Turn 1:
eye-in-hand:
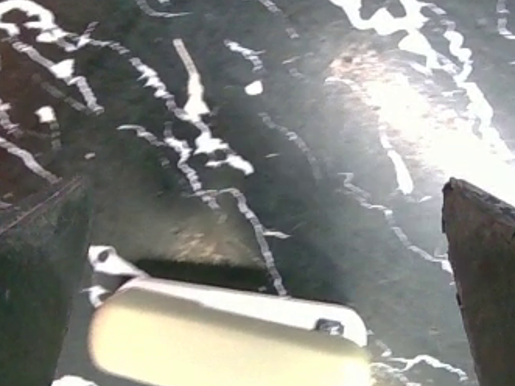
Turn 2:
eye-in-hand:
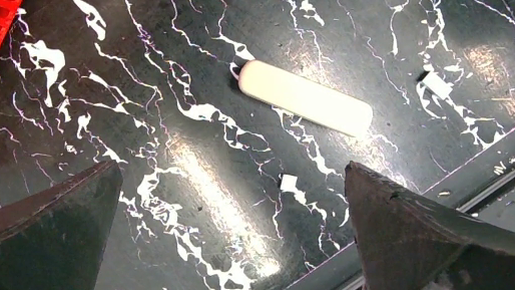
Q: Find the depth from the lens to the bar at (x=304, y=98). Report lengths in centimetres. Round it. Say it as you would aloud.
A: Twenty-nine centimetres
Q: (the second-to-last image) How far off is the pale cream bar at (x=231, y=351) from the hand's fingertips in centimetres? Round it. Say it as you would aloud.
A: Nine centimetres
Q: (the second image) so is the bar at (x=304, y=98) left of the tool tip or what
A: No
